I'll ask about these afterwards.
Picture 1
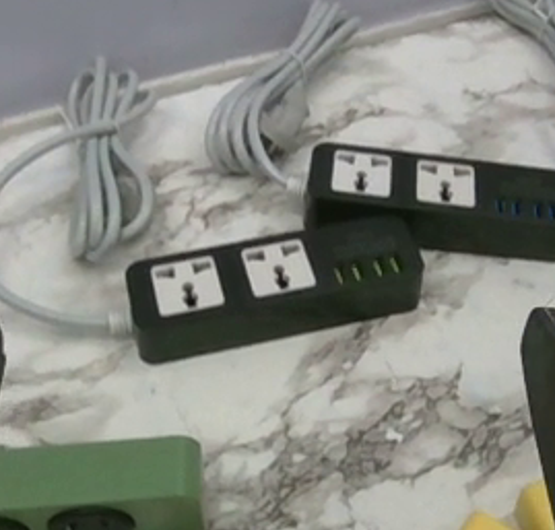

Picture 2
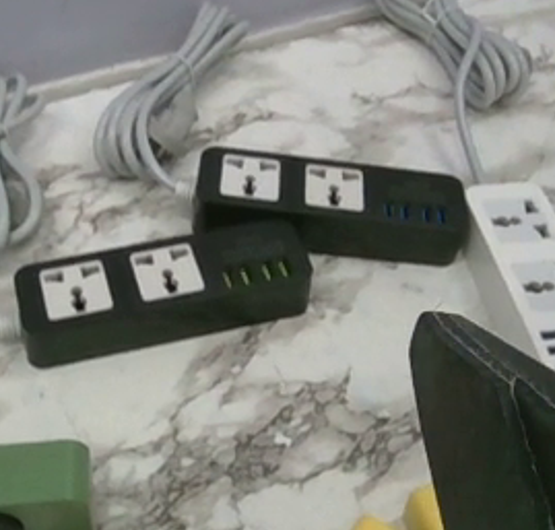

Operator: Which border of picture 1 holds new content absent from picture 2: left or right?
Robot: left
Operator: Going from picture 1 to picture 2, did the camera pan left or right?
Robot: right
